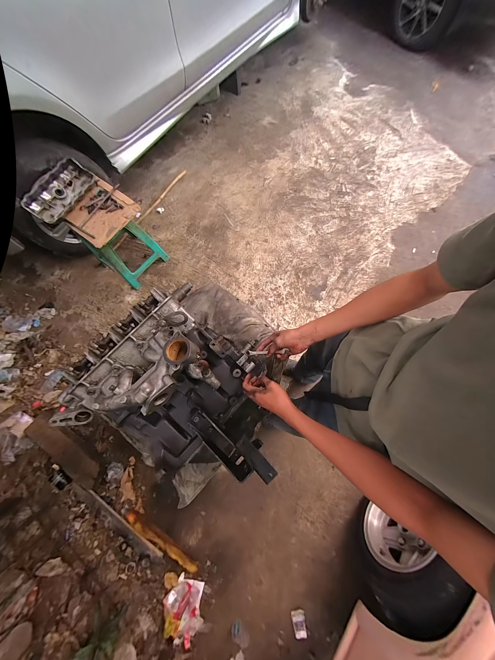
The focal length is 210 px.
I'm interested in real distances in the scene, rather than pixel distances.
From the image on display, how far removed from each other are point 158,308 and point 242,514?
1156 mm

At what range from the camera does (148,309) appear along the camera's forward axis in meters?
0.523

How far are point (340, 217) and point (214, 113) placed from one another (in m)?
1.294

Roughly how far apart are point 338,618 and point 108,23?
3.029 m

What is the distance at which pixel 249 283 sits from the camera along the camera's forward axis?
1430 mm

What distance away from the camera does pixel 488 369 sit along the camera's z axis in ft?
0.716

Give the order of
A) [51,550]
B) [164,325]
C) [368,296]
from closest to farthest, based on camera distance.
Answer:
[368,296], [164,325], [51,550]

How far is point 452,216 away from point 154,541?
102.42 inches

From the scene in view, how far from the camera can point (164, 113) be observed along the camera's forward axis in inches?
50.90

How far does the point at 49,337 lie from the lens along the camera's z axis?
1.282 meters

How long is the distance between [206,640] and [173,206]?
2.391 m

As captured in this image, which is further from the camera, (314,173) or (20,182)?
(314,173)

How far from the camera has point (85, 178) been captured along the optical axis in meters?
1.020

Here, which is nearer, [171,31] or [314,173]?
[171,31]

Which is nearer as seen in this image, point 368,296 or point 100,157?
point 368,296

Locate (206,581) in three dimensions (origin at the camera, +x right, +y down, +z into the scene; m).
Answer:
(-0.194, 1.201, 1.023)

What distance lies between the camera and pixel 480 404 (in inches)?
8.57

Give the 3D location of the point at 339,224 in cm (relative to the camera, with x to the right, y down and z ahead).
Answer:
(65.5, -75.3, 152.3)

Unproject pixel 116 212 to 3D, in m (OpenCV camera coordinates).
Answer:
(-0.623, -0.556, 1.016)

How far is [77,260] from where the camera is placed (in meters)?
1.425

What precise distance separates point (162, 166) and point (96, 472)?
6.566 ft

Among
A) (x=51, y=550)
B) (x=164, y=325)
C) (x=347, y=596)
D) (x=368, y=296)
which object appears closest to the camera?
(x=368, y=296)

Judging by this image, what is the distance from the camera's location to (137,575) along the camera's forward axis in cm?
98.1
